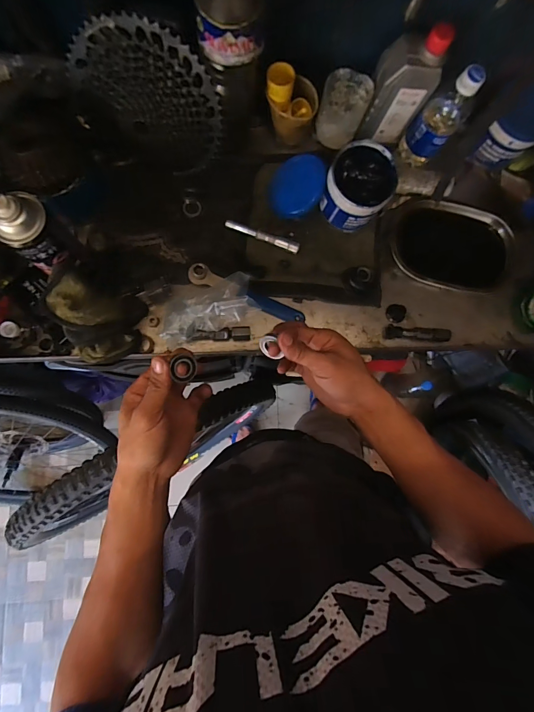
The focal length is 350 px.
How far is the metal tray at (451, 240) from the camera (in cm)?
59.1
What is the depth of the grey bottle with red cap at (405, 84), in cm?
52.1
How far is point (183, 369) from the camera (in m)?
0.355
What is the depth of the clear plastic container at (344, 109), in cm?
56.4
